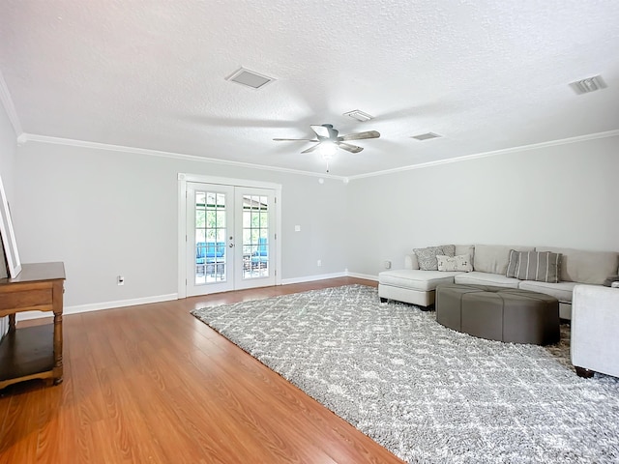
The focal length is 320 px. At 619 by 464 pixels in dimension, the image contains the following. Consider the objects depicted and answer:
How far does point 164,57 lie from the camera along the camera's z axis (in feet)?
7.70

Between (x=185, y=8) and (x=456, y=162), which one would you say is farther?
(x=456, y=162)

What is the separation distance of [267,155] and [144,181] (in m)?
2.00

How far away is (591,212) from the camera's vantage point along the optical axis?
14.5 ft

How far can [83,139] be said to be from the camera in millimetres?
4516

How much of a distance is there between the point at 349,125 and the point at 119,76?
2.38 metres

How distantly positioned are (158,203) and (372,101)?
12.6 ft

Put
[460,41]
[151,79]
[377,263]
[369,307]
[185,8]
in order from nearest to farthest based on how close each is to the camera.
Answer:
[185,8]
[460,41]
[151,79]
[369,307]
[377,263]

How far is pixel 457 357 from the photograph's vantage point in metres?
3.02

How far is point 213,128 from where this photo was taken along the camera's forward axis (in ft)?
13.2

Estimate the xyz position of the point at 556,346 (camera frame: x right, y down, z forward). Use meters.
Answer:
(2.50, 1.16, 3.28)

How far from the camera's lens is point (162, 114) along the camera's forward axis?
353cm

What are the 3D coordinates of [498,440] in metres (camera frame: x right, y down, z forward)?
(1.07, 1.18, 1.84)

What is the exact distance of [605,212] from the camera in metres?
4.31

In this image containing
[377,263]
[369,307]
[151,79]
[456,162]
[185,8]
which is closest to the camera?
[185,8]

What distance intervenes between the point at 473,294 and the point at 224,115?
344 centimetres

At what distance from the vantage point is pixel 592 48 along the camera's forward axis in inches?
87.9

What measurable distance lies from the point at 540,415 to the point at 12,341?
13.7ft

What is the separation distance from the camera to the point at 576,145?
14.8ft

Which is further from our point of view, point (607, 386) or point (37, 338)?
point (37, 338)

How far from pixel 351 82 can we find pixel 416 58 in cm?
57

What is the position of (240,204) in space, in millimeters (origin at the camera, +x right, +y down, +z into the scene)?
(-1308, -521, 6133)

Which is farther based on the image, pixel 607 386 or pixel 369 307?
pixel 369 307
